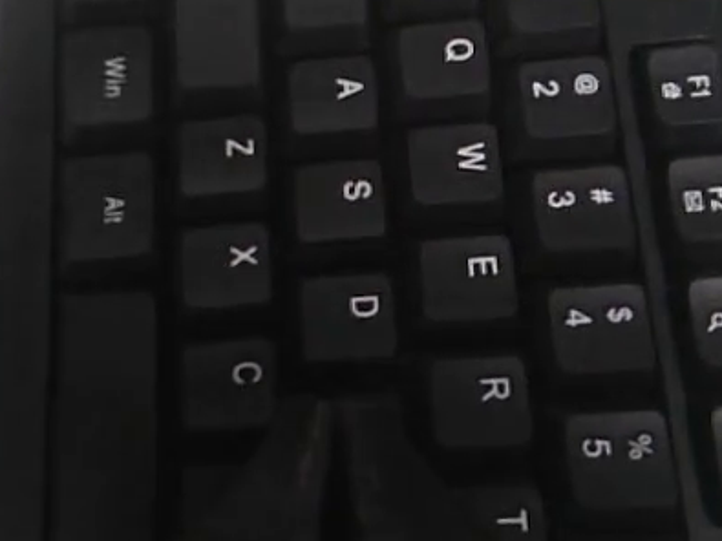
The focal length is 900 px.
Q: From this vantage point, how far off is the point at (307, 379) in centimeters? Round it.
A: 14 cm.
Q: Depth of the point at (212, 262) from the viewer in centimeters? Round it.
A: 14 cm.
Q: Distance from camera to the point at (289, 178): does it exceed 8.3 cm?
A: Yes.
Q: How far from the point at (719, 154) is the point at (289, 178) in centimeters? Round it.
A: 7 cm.
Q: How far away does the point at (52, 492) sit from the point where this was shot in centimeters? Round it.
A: 14 cm.
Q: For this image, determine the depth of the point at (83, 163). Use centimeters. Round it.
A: 15 cm.
